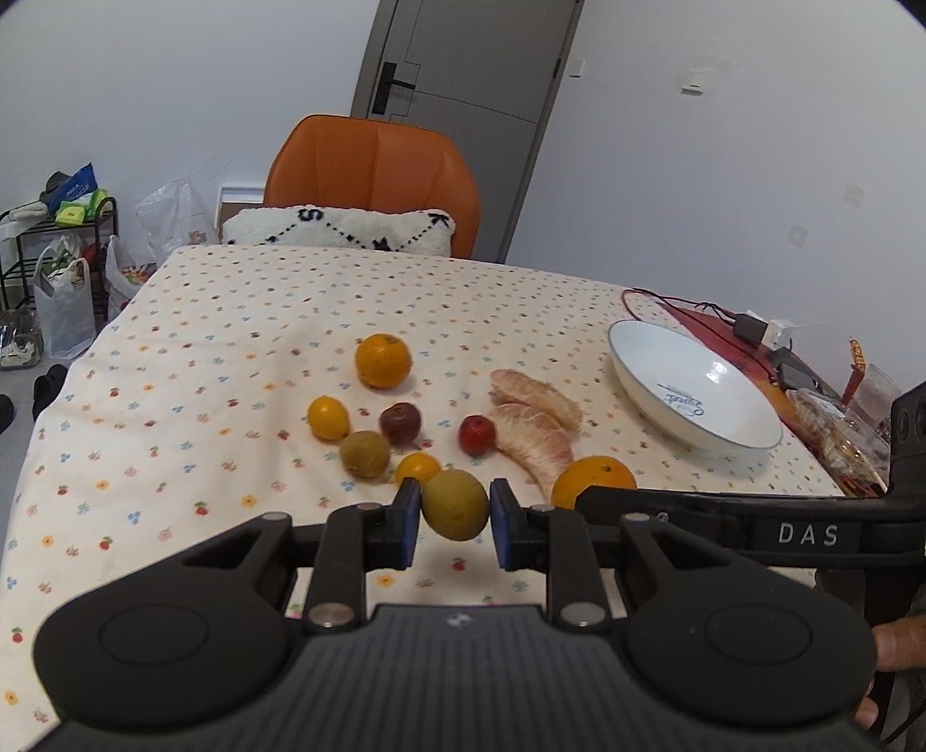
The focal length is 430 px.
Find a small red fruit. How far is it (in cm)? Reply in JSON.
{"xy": [477, 432], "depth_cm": 26.1}
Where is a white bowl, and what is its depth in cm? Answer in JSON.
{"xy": [680, 382], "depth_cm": 42.4}
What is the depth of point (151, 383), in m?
0.236
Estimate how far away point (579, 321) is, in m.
0.500
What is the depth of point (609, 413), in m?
0.348
